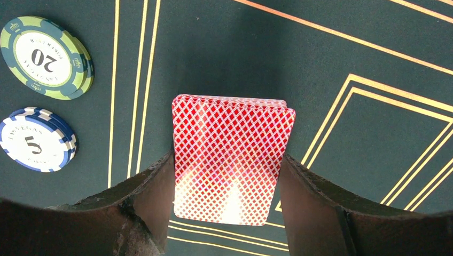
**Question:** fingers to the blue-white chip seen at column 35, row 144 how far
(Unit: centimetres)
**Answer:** 11.7

